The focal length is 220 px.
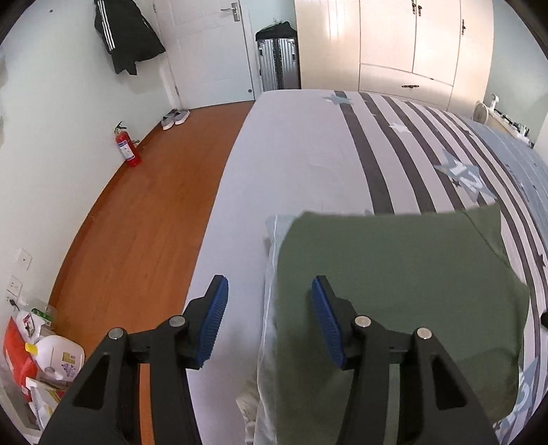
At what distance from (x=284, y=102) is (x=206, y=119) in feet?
4.129

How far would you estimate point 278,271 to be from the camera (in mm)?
155

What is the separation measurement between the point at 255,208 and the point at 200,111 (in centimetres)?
182.2

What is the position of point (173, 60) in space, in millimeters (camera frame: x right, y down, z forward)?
(-861, -1403, 1311)

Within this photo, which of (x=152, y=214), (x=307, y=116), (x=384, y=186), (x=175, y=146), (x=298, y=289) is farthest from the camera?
(x=175, y=146)

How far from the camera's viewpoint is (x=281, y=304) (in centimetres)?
14.1

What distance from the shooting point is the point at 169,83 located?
4.860 ft

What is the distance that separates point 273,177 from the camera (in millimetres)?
382

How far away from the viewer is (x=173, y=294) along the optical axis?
72.8 centimetres

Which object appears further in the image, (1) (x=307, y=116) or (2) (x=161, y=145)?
(2) (x=161, y=145)

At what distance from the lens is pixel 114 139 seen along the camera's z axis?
3.612 ft

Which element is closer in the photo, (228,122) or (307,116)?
(307,116)

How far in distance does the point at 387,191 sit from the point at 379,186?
0.018 metres

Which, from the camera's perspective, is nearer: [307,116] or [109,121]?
[307,116]

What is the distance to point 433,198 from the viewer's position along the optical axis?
33.2 centimetres

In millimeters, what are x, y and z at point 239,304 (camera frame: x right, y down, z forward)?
(-41, 99, 246)

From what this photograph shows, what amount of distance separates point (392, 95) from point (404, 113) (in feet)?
2.542

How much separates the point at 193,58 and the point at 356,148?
5.678 feet

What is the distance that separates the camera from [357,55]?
0.912m

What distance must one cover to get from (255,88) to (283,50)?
611 mm

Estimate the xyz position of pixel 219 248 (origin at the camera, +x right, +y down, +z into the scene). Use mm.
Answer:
(-78, 37, 297)

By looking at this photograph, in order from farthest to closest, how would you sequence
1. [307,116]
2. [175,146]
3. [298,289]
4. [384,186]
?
[175,146], [307,116], [384,186], [298,289]

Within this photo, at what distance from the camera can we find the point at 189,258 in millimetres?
823
